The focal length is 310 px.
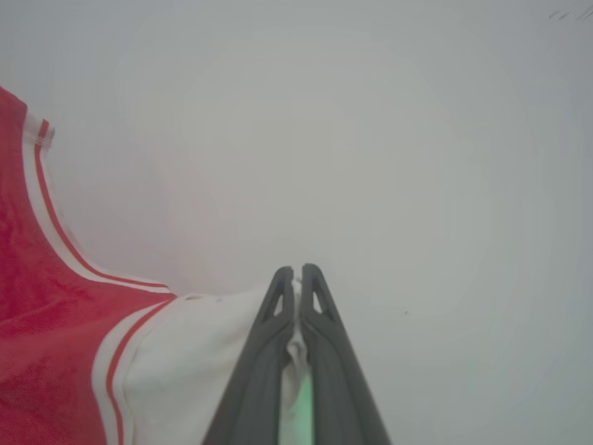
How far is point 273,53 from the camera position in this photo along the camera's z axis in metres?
0.334

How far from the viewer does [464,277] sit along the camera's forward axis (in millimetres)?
353

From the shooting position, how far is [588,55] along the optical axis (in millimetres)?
288

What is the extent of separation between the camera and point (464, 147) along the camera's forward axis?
0.320 metres

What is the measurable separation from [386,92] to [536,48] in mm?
146

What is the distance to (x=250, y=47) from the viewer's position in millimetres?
336

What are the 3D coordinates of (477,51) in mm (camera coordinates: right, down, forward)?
(182, -171, 304)

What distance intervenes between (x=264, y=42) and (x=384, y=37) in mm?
128

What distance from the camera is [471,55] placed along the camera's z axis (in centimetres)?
30.5

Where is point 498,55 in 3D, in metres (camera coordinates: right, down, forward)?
(0.201, -0.165, 0.300)

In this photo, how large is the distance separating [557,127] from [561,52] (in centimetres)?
7.2

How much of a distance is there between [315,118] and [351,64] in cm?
6.7

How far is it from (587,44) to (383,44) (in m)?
0.195

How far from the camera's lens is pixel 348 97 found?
12.98 inches

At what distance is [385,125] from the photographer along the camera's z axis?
1.082ft

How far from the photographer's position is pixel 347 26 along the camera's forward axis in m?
0.322

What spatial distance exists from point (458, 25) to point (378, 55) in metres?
0.084

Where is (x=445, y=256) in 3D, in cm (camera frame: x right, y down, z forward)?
(17.2, 4.0, 35.4)
